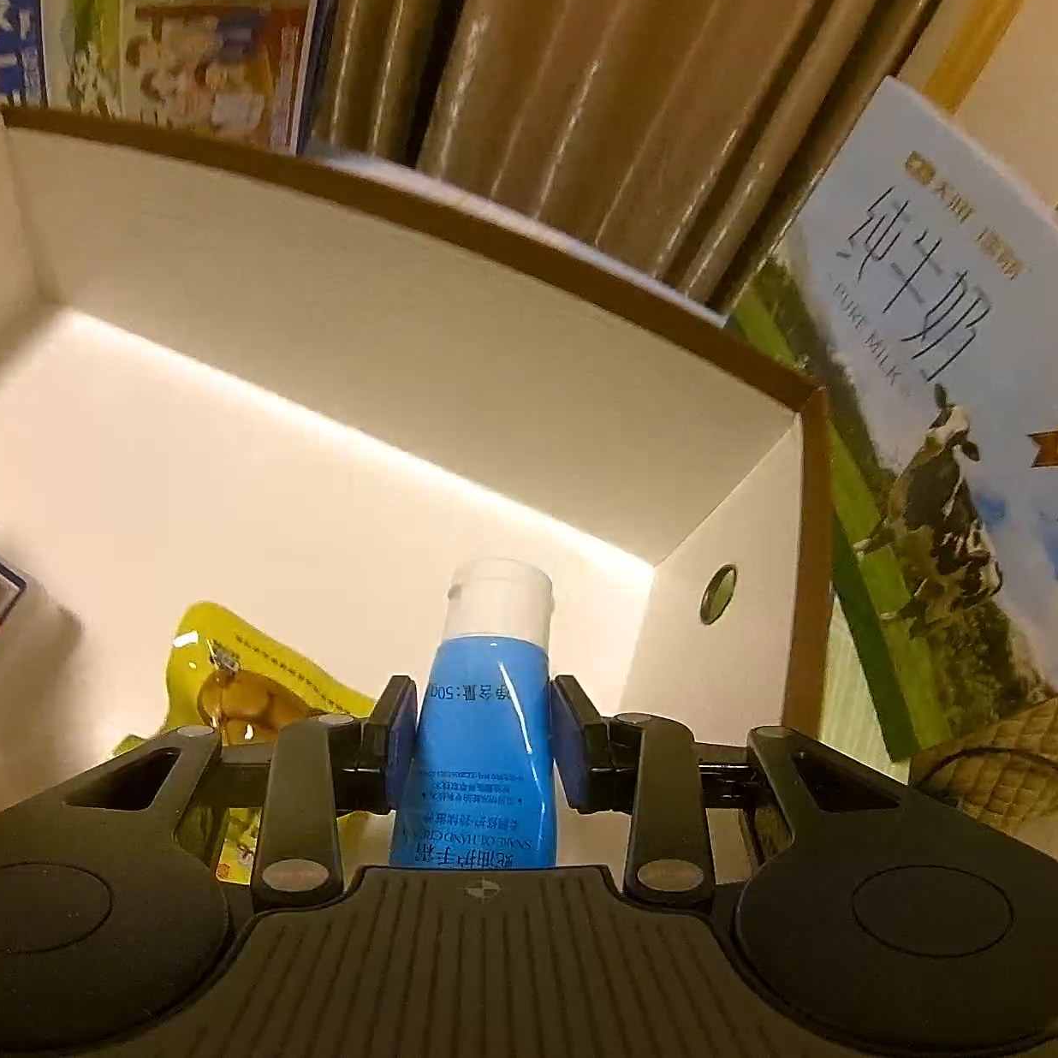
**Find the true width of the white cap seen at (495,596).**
1.0 in

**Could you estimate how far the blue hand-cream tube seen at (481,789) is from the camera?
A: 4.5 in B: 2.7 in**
A: 4.5 in

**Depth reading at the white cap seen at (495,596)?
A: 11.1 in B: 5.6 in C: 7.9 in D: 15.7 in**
B: 5.6 in

